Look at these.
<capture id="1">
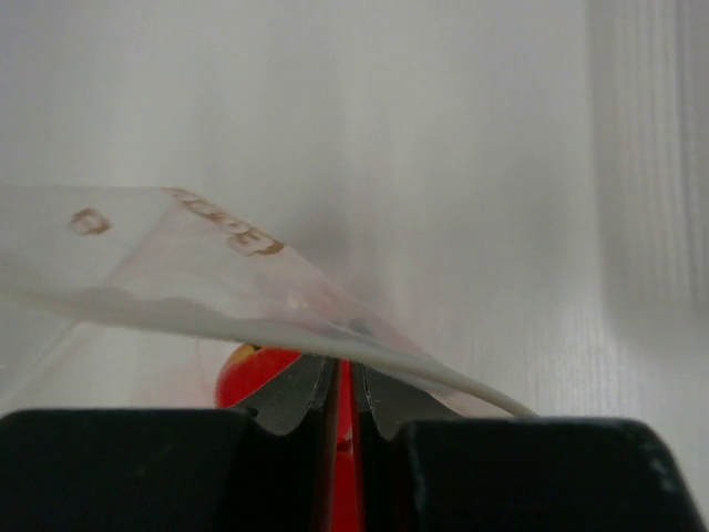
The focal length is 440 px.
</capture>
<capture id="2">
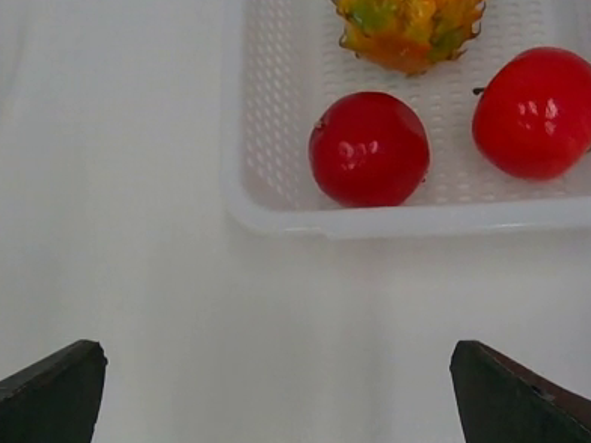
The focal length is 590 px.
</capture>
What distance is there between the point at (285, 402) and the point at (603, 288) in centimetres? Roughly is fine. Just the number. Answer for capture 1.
25
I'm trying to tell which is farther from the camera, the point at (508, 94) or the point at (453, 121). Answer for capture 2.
point at (453, 121)
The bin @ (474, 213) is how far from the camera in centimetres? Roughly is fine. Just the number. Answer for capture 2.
31
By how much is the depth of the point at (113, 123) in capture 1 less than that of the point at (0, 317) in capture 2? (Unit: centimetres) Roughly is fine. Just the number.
10
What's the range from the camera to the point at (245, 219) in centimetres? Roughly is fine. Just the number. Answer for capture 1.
32
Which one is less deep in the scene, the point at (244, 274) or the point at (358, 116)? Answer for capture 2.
point at (358, 116)
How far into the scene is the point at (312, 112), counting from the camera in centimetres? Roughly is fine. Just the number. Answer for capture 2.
46
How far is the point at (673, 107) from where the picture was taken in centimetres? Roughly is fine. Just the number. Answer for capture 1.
26
